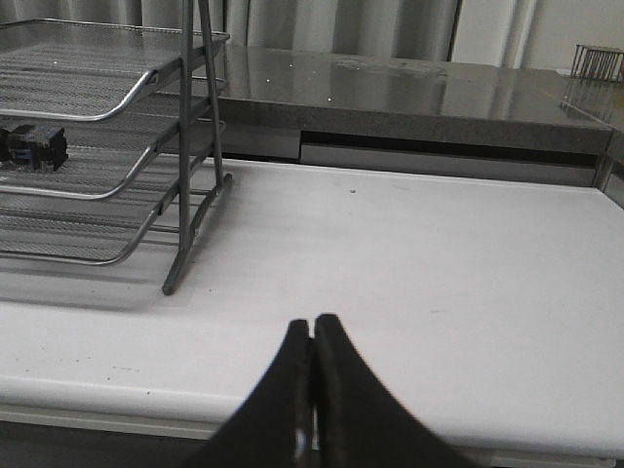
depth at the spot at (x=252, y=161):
75.0 cm
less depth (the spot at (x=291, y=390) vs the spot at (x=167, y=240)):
the spot at (x=291, y=390)
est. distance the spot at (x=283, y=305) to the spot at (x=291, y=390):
35.7 cm
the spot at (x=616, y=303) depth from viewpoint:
47.5 cm
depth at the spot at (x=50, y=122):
35.7 cm
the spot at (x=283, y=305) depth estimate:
43.4 cm
